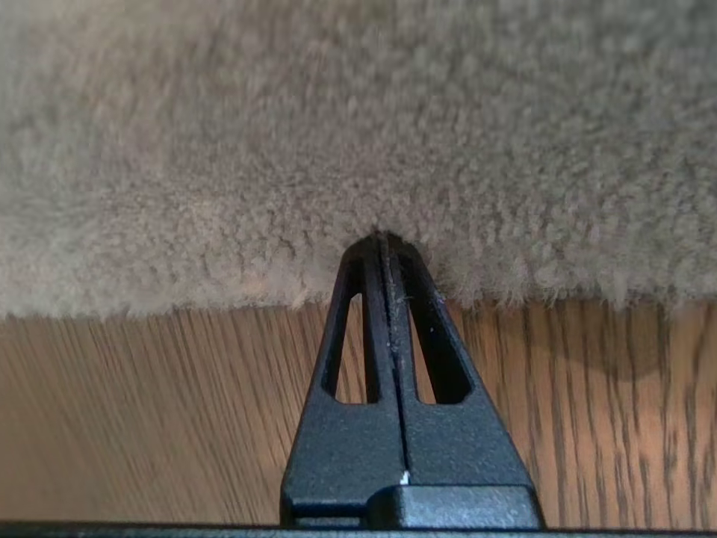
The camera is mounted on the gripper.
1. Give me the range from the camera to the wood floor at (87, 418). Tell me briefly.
It's about 18.7 centimetres away.
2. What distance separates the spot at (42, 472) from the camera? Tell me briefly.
20.1 centimetres, roughly.
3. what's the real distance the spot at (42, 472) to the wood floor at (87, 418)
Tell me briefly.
Just about 4.2 centimetres.
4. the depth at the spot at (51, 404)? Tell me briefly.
Somewhere near 18.9 centimetres.
